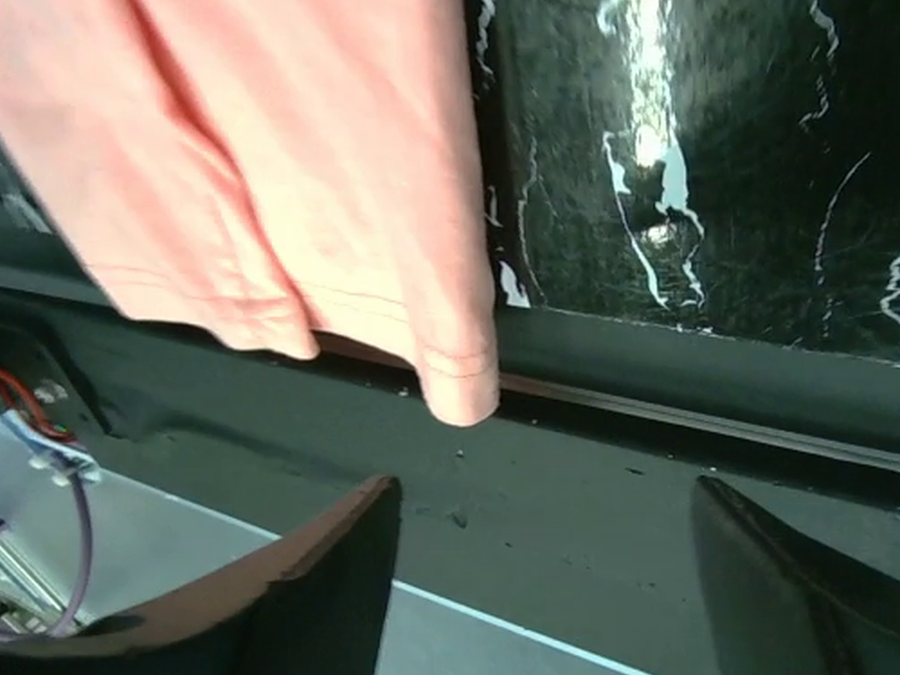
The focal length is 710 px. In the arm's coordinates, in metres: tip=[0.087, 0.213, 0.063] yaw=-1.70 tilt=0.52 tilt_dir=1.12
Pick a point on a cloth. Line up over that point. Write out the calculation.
Cloth: at (243, 139)
Where the gripper would land: (646, 356)
Gap right in the image ~ -0.116 m
Gap up in the image ~ 0.042 m
Image right, in the arm's axes = (cos(yaw), sin(yaw)) = (cos(-1.70), sin(-1.70)) = (-0.129, -0.992)
Image up, in the arm's axes = (-sin(yaw), cos(yaw)) = (0.992, -0.129)
Move = gap right * image right + gap up * image up = -0.116 * (-0.129, -0.992) + 0.042 * (0.992, -0.129) = (0.057, 0.110) m
Target = tip + move = (0.087, 0.213) + (0.057, 0.110) = (0.144, 0.323) m
Length of the move = sqrt(0.057**2 + 0.110**2) = 0.124 m
Already lined up (within 0.02 m)? 0.124 >= 0.02, so no
